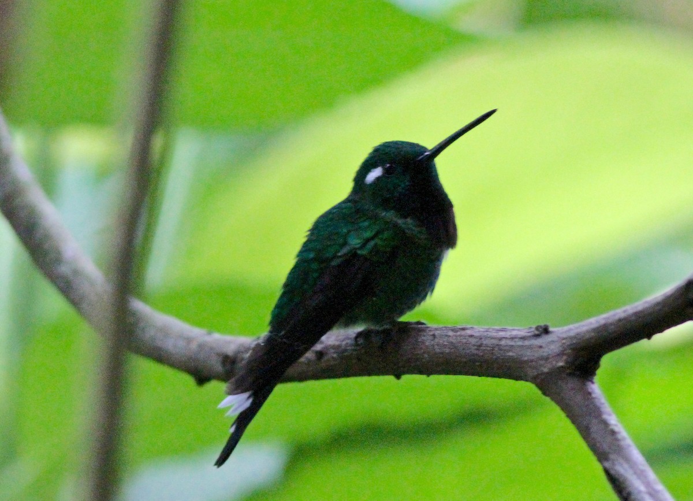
The physical width of the green hummingbird at (x=353, y=268) comes out to 2.8 centimeters.
The real-world length of the green hummingbird at (x=353, y=268) comes to approximately 9.9 centimeters.
By my estimate, the green hummingbird at (x=353, y=268) is 25.1 centimeters from the camera.
